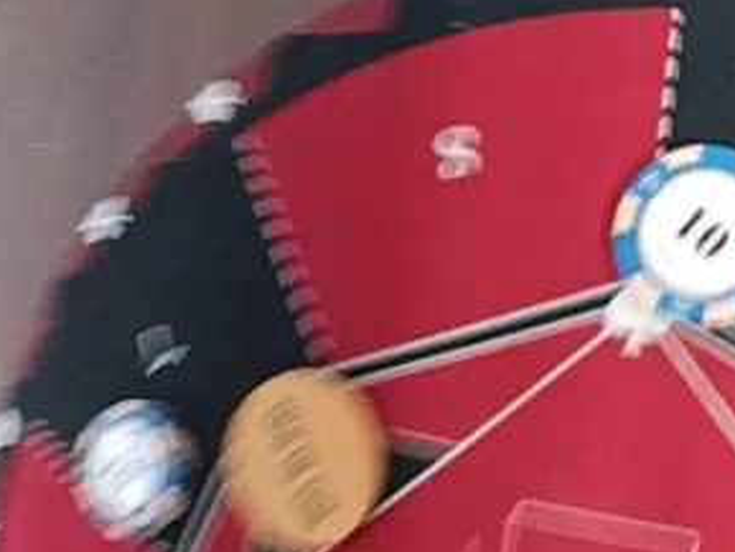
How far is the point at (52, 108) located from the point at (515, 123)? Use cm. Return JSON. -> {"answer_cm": 20.1}
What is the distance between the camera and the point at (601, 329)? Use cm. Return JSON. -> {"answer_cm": 19.6}
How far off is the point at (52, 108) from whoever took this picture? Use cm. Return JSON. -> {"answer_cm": 32.5}
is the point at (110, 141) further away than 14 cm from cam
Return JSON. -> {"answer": true}
